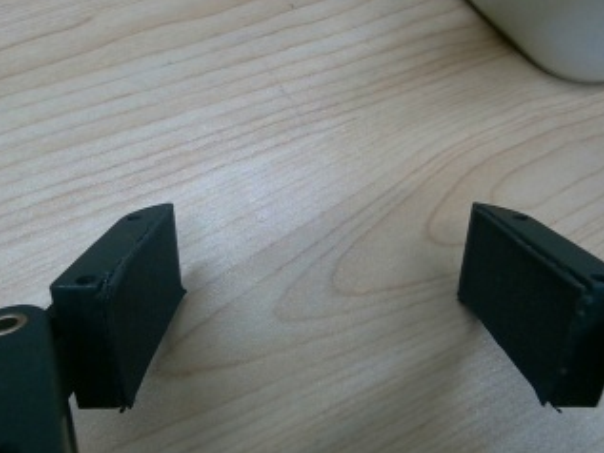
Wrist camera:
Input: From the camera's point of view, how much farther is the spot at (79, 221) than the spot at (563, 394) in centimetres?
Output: 4.5
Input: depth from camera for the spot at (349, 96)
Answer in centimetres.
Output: 13.5
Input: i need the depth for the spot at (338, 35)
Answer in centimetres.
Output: 14.8
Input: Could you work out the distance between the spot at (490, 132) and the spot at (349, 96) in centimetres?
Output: 4.5
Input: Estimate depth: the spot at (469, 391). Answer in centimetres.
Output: 9.6
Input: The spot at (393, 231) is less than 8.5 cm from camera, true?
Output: no
